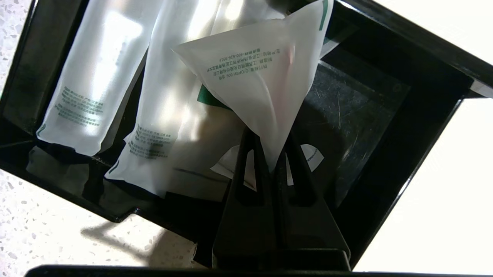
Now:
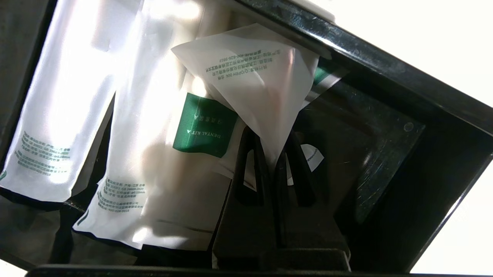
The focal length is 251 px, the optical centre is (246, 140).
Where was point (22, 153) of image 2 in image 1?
[62, 105]
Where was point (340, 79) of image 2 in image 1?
[339, 44]
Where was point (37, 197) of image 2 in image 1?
[73, 146]
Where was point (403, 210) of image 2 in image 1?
[393, 155]
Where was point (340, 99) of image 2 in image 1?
[338, 63]
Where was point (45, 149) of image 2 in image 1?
[83, 102]
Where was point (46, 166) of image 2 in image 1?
[83, 117]
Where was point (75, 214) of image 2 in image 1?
[101, 168]
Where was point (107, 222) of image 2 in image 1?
[137, 168]
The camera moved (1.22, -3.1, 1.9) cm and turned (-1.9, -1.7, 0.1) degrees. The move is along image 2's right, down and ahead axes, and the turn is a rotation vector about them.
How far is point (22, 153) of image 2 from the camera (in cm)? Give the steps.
In image 1: (62, 105)
Lens distortion: small
With the camera's turn undone = (62, 105) rotated by (1.9, 1.7, -0.1) degrees = (72, 98)
Disparity in y = 98 − 153 = -55 px
Pixels from centre = 98 − 140 = -42 px
Depth = (focal length × move down − pixels from centre × move ahead) / disparity = (251 × (-3.1) − (-42) × 1.9) / (-55) = (-778.1 − (-79.8)) / (-55) = -698.3 / (-55) = 12.7 cm
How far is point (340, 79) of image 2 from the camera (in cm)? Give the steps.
In image 1: (339, 44)
Lens distortion: small
With the camera's turn undone = (339, 44) rotated by (1.9, 1.7, -0.1) degrees = (349, 33)
Disparity in y = 33 − 79 = -46 px
Pixels from centre = 33 − 140 = -107 px
Depth = (focal length × move down − pixels from centre × move ahead) / disparity = (251 × (-3.1) − (-107) × 1.9) / (-46) = (-778.1 − (-203.3)) / (-46) = -574.8 / (-46) = 12.5 cm
